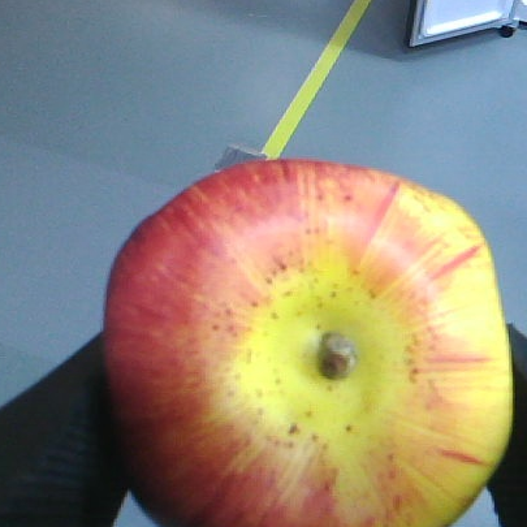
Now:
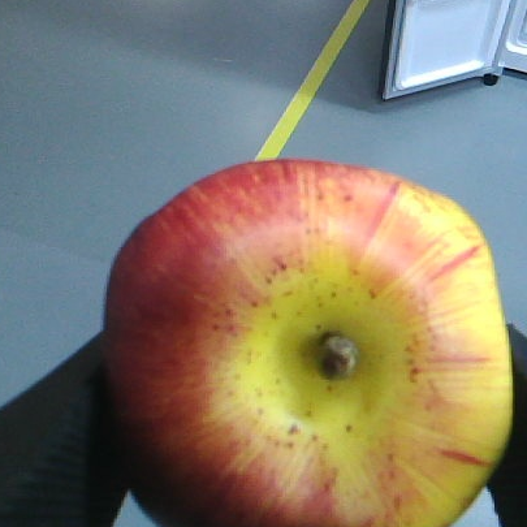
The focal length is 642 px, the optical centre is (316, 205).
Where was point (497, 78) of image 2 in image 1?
[513, 30]
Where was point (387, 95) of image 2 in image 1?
[413, 42]
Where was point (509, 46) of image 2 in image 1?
[524, 0]
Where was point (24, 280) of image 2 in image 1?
[91, 199]
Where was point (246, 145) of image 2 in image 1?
[282, 90]
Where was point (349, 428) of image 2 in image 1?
moved
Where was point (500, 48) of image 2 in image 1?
[516, 2]
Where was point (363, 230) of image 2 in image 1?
moved
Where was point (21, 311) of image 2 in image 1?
[91, 224]
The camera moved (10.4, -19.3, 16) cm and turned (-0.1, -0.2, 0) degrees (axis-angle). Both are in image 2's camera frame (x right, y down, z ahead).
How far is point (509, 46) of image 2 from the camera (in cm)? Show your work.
Match in image 1: (524, 0)
Lens distortion: small
Corrected for the turn = (524, 0) rotated by (0.1, 0.2, 0) degrees = (527, -1)
Shift in y = -1 - 46 = -47 px
Pixels from centre = -1 - 205 = -206 px
Depth = (focal length * move down - pixels from centre * move ahead) / shift = (642 * (-19.3) - (-206) * 16) / (-47) = (-12390.6 - (-3296)) / (-47) = -9094.6 / (-47) = 193.5 cm
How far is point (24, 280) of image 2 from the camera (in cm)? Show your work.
Match in image 1: (91, 199)
Lens distortion: small
Corrected for the turn = (91, 199) rotated by (0.1, 0.2, 0) degrees = (94, 198)
Shift in y = 198 - 280 = -82 px
Pixels from centre = 198 - 205 = -7 px
Depth = (focal length * move down - pixels from centre * move ahead) / shift = (642 * (-19.3) - (-7) * 16) / (-82) = (-12390.6 - (-112)) / (-82) = -12278.6 / (-82) = 149.7 cm
